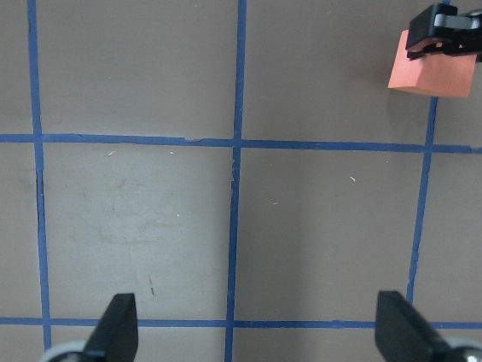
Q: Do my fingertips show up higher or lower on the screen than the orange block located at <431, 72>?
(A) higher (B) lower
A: B
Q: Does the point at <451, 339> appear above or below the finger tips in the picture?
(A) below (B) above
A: A
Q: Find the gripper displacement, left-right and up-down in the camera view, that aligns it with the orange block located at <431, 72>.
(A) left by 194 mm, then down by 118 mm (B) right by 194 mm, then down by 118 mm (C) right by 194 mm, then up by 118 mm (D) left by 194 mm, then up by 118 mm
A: C
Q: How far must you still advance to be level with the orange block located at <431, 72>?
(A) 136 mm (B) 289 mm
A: B
